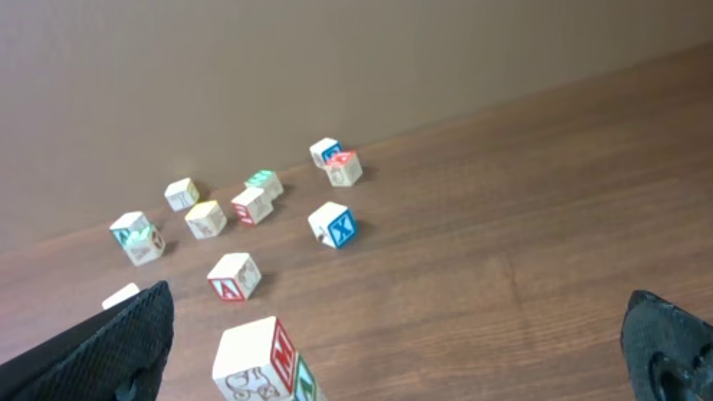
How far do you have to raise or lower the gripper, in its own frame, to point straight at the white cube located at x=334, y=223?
Down by 7.2 inches
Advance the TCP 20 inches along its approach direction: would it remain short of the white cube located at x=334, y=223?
No
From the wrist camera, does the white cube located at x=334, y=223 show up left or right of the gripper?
Left
